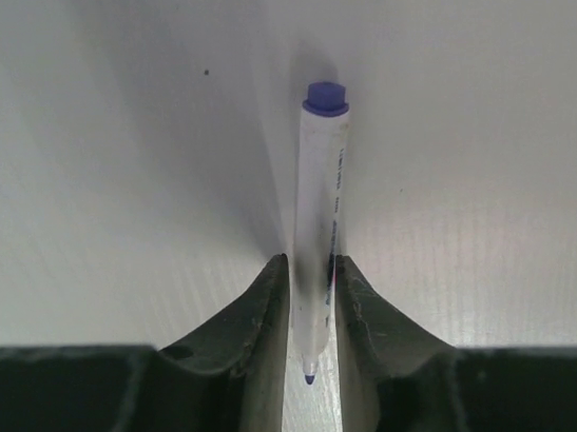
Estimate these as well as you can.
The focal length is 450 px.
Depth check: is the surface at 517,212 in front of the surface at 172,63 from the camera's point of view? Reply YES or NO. NO
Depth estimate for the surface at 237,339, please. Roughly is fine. 8 centimetres
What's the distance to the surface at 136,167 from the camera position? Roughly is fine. 14 centimetres
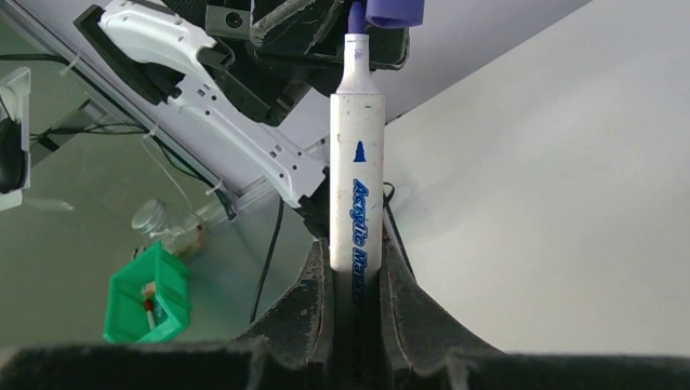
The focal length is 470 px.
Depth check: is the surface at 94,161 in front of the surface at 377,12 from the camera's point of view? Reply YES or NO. NO
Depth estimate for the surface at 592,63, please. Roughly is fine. 66 centimetres
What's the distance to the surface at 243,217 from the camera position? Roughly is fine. 90 centimetres
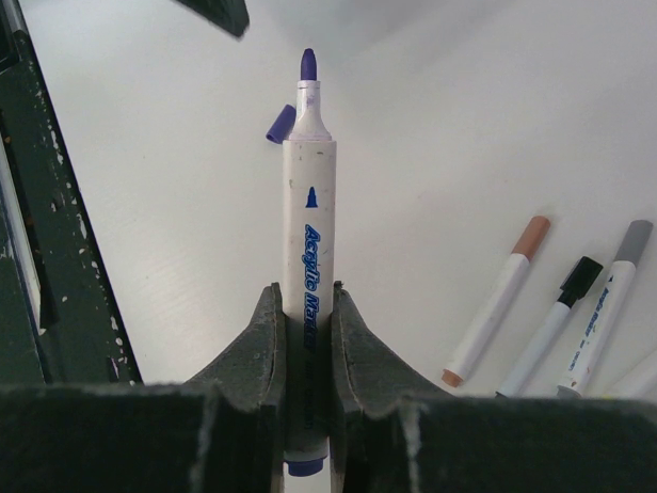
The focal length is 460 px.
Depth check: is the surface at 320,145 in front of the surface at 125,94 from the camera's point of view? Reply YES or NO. YES
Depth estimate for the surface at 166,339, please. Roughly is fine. 32 centimetres
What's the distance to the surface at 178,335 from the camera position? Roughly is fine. 32 centimetres
